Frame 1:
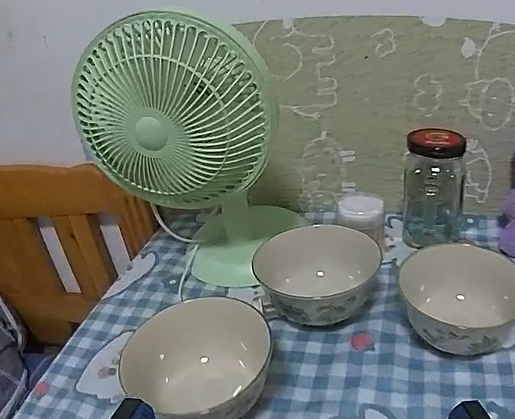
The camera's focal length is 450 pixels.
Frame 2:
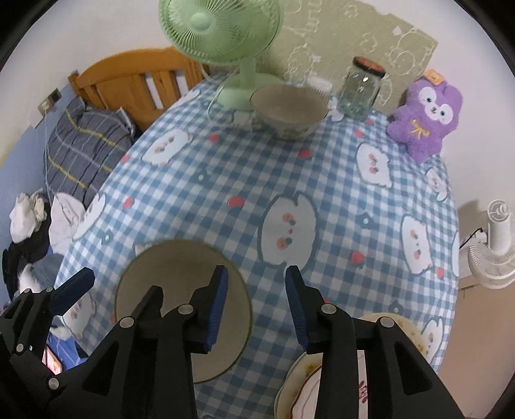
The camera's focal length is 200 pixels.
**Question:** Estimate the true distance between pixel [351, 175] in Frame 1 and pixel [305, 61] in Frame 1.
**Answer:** It comes to 0.174 metres.

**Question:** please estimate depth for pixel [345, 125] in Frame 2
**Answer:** Around 0.355 metres.

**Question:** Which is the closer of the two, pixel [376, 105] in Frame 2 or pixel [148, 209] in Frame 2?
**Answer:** Looks like pixel [148, 209] in Frame 2.

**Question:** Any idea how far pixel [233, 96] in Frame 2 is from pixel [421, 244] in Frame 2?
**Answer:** Roughly 0.471 metres in a straight line.

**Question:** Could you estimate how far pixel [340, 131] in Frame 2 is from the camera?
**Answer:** 0.343 metres, roughly.

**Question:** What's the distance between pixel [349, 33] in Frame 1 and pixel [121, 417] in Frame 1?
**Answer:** About 0.538 metres.

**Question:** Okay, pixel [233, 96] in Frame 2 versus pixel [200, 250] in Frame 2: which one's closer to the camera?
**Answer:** I'd say pixel [200, 250] in Frame 2.

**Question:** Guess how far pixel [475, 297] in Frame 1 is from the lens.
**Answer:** It's 0.395 metres away.

